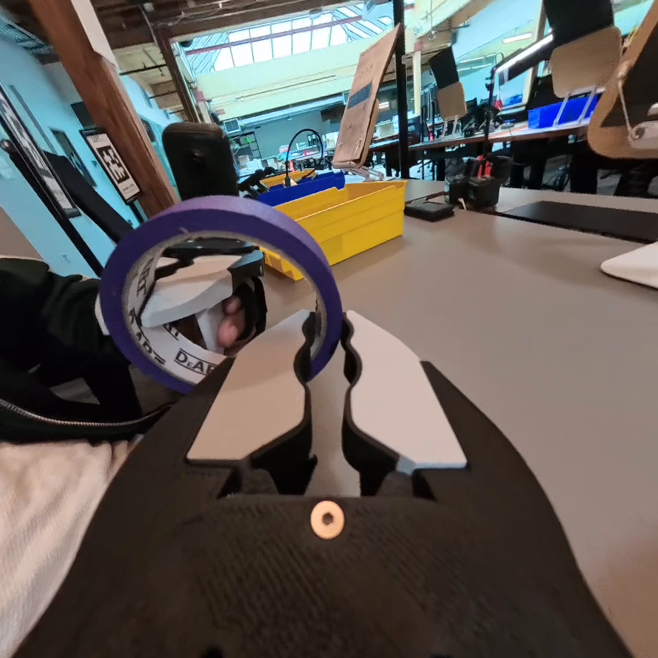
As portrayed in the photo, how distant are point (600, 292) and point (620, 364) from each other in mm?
122

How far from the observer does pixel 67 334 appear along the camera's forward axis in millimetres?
334

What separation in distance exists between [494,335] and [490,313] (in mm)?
42

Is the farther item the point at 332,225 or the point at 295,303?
the point at 332,225

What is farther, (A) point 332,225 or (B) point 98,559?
(A) point 332,225

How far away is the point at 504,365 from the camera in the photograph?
244mm

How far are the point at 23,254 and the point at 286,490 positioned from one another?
4439 millimetres

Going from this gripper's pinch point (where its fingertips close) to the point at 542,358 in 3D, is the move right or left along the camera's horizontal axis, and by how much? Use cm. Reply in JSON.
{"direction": "right", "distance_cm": 18.7}

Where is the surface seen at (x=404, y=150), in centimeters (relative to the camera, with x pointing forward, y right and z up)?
(151.8, 41.4, 97.9)

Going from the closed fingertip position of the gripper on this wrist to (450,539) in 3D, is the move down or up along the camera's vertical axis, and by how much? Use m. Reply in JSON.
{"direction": "down", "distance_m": 0.044}

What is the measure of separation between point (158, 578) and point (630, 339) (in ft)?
1.144

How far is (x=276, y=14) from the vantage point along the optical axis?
4.457m

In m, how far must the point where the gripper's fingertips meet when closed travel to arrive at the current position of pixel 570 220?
0.555

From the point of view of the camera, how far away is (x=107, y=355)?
0.343 m

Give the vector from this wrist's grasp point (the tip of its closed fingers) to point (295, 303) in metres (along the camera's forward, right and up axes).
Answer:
(0.289, -0.053, 0.033)

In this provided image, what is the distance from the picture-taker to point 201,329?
15.5 centimetres

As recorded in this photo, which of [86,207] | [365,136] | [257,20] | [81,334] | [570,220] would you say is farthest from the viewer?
[257,20]

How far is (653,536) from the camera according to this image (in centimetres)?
13.6

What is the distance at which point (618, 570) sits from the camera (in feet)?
0.424

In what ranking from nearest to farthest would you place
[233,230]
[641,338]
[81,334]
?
[233,230] < [641,338] < [81,334]

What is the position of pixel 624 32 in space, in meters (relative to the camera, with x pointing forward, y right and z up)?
(4.524, 4.838, 4.855)

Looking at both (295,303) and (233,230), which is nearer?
(233,230)

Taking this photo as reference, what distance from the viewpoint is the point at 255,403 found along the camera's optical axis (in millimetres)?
79

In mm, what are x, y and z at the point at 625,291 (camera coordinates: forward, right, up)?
(290, 311, 39)

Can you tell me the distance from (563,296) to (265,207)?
34.8cm

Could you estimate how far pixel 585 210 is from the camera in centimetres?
49.0

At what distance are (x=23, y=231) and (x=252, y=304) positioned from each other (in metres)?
4.407
